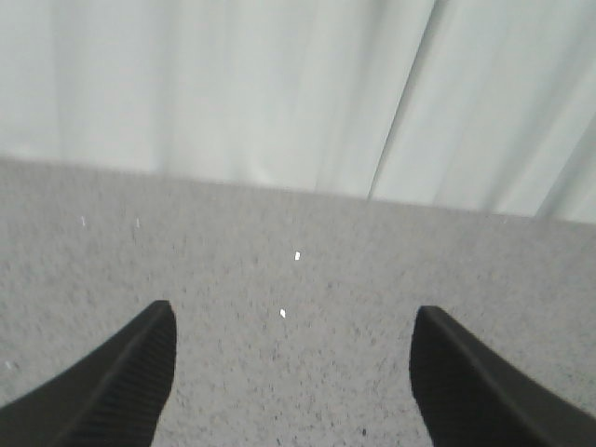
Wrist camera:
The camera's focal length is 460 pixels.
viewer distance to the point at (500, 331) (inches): 17.1
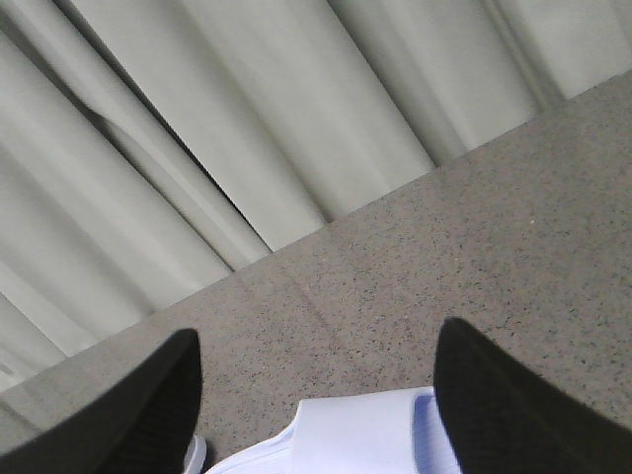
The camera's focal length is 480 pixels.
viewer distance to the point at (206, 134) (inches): 25.0
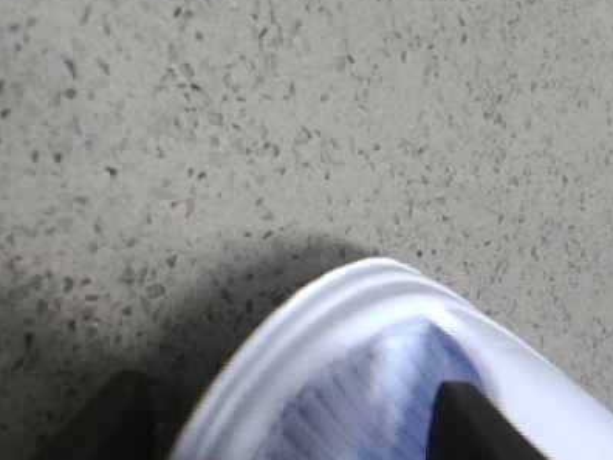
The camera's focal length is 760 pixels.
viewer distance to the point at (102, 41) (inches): 5.0
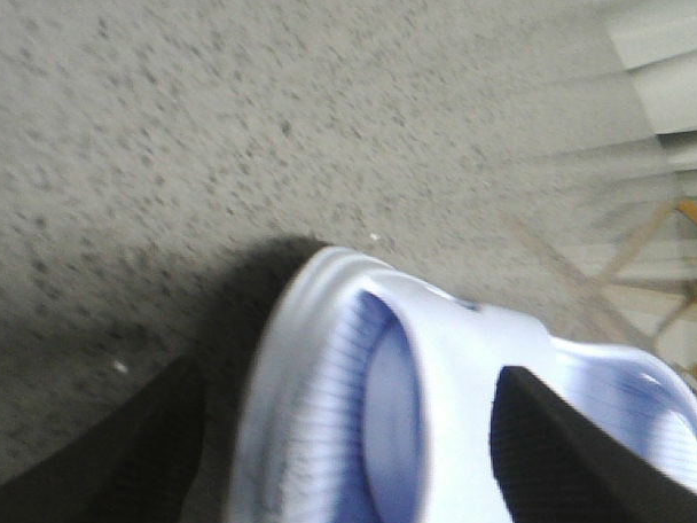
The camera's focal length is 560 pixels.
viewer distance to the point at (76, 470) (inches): 2.9
